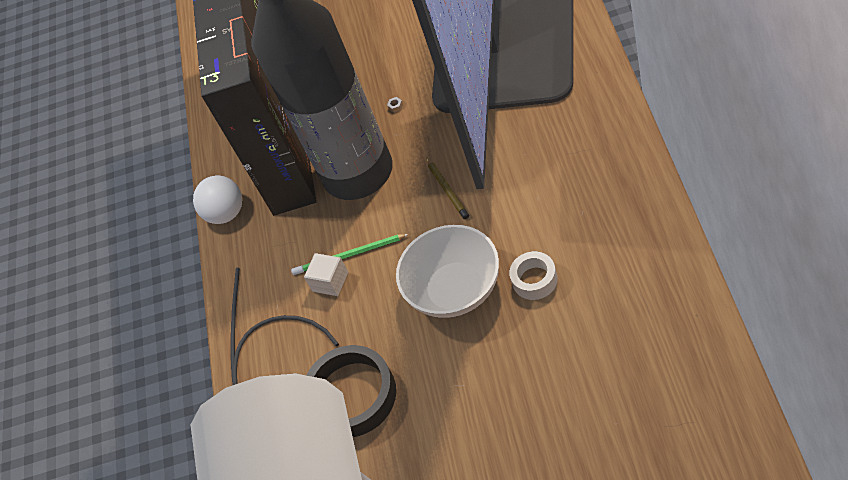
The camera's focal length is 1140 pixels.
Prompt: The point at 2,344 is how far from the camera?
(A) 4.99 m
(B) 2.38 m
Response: (B) 2.38 m

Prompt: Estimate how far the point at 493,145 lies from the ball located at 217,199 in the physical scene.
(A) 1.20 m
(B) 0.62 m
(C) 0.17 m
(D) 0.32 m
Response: (D) 0.32 m

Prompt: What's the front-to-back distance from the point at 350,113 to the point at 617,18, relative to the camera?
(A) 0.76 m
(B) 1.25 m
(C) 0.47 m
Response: (B) 1.25 m

